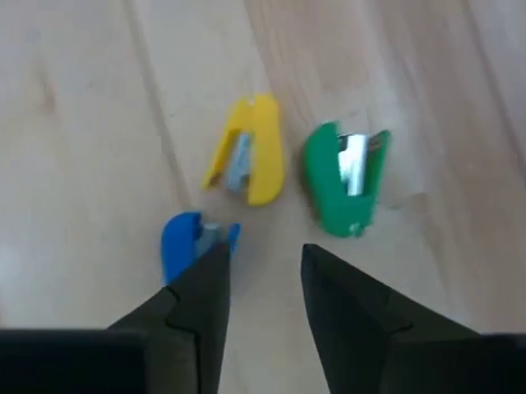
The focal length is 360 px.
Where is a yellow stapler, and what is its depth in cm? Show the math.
Pixel: (248, 158)
Endpoints: (239, 192), (276, 102)
Span in the image = sqrt((276 - 239)^2 + (192 - 102)^2) = 97 px
Real span: about 3.4 cm
Distance from the camera = focal length * real span / span in the image = 360 * 3.4 / 97 = 12.6 cm
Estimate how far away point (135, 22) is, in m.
0.147
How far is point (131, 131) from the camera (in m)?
0.147
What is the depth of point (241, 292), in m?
0.140
